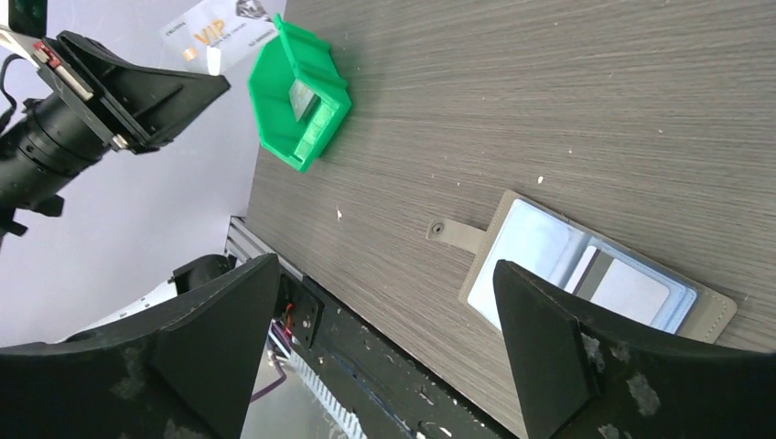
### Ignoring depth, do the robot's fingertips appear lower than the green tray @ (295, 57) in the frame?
Yes.

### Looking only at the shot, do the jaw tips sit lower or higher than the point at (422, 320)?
Higher.

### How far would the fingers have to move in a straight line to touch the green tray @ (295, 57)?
406 mm.

